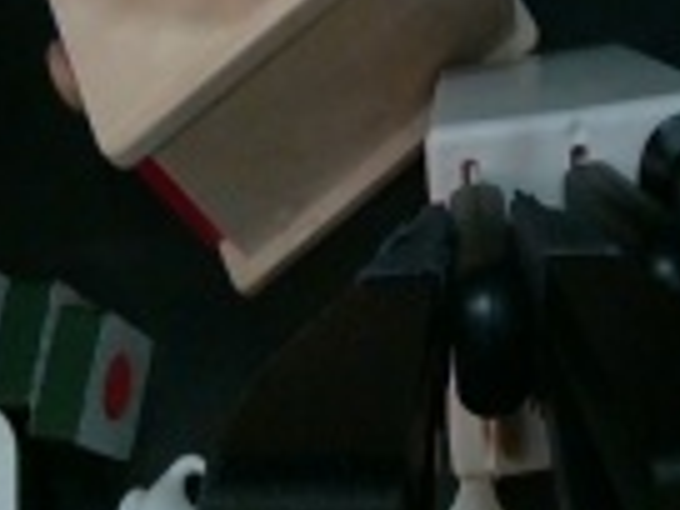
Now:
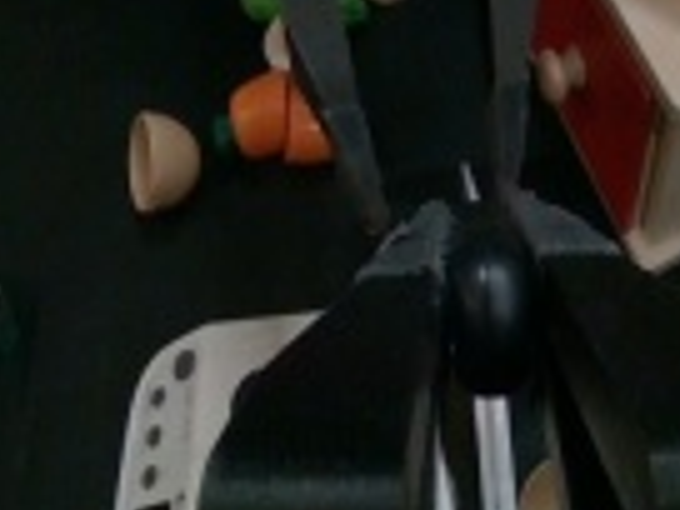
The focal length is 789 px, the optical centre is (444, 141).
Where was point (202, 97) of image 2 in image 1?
out of view
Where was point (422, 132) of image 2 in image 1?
[1, 148]
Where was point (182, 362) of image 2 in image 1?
out of view
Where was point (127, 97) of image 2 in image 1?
out of view
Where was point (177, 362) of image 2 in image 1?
out of view
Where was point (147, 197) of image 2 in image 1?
out of view
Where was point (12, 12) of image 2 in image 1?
out of view
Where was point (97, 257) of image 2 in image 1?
out of view
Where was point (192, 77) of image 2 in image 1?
out of view
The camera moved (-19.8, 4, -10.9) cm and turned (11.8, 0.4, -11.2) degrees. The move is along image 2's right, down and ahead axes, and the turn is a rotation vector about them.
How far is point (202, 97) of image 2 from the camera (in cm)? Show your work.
Same point in image 1: out of view, so can't triangulate
Estimated depth: about 48.4 cm
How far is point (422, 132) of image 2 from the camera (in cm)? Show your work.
Same point in image 1: (1, 148)
Lens distortion: small
With the camera's turn undone = (1, 148) rotated by (-11.8, -0.4, 11.2) degrees = (-20, 223)
Parallax in x = -20 - 422 = -442 px
Pixels from centre = -20 - 444 = -464 px
Depth = (focal length * move right - pixels from centre * move ahead) / parallax = (789 * (-19.8) - (-464) * (-10.9)) / (-442) = (-15622.2 - 5057.6) / (-442) = -20679.8 / (-442) = 46.8 cm
